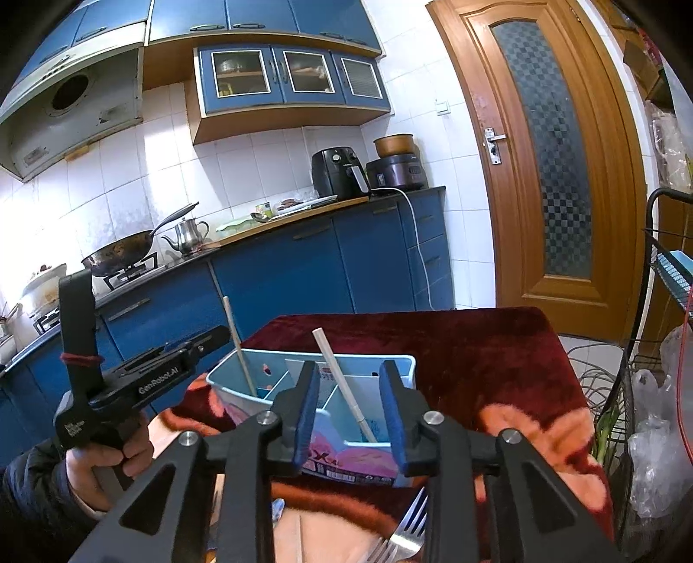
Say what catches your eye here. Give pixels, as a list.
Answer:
- holder [225,381]
- black wire rack [650,347]

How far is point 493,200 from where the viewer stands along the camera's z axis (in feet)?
3.521

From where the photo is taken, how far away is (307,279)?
0.920 meters

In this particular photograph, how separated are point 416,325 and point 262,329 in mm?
324

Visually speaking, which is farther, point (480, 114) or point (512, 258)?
point (512, 258)

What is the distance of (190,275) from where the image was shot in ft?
2.203

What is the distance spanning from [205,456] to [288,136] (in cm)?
155.8

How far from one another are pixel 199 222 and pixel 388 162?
3.203 feet

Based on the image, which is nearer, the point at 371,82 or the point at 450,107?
the point at 450,107

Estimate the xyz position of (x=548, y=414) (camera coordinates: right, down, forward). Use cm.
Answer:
(20.4, 11.5, 19.3)

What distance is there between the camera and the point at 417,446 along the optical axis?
0.072 metres

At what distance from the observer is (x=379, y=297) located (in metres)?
1.160

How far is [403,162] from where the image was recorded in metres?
1.223

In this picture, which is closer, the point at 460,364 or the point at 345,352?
the point at 460,364

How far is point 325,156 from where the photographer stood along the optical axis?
1.109 metres

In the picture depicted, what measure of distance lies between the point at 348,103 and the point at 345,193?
52.6cm

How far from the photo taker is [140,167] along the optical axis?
82.6cm

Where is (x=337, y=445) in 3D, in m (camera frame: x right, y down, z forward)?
(-0.007, 0.107, 0.176)
